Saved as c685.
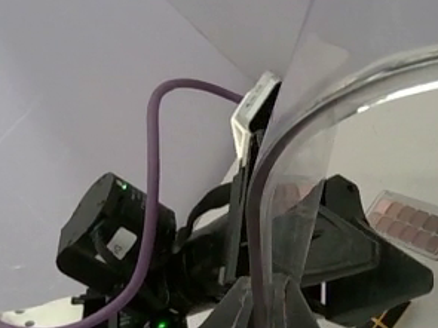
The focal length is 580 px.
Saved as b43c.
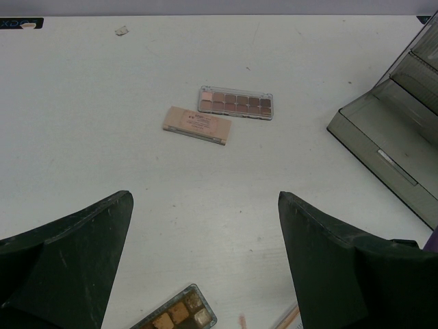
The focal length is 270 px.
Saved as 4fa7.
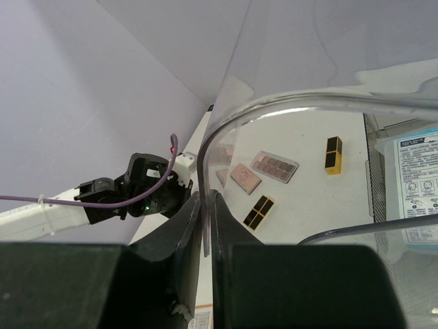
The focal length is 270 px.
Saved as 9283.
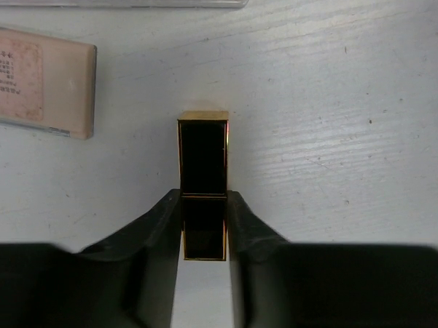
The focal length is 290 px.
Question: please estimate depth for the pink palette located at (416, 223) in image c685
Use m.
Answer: It's about 0.605m away.

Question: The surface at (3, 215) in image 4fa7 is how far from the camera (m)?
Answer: Its depth is about 0.440m.

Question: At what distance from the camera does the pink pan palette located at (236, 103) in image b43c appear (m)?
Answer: Depth: 0.473m.

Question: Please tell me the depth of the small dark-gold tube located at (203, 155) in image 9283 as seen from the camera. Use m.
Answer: Looks like 0.130m.

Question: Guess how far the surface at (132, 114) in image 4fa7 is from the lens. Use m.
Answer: 0.919m or so.

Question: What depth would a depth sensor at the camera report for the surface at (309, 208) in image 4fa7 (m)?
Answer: That's 0.507m.

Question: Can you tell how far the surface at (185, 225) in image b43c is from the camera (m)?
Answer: I'd say 0.368m.

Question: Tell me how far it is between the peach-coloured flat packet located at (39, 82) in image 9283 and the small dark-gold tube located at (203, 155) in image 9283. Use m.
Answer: They're about 0.086m apart.

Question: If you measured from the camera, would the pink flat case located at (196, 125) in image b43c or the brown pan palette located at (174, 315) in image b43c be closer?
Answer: Pretty sure it's the brown pan palette.

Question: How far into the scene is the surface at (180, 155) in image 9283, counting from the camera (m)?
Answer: Approximately 0.131m.

